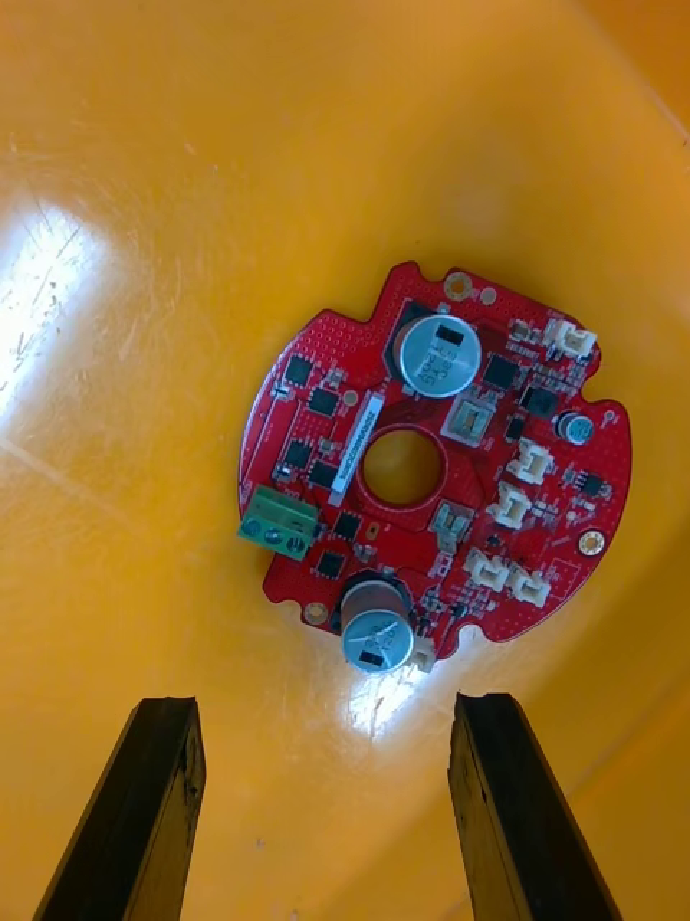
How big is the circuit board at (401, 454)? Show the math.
Physical size: about 9.0 cm
Edges: (259, 395), (610, 541)
Apparent size = sqrt((610 - 259)^2 + (541 - 395)^2) = 380 px
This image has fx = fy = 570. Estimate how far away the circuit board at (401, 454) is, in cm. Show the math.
Distance from the camera = focal length * physical size / apparent size = 570 * 9.0 / 380 = 13.5 cm
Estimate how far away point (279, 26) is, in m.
0.11
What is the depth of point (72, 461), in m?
0.13
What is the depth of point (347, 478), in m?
0.13
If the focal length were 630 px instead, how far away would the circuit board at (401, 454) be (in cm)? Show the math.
Distance from the camera = focal length * physical size / apparent size = 630 * 9.0 / 380 = 14.9 cm
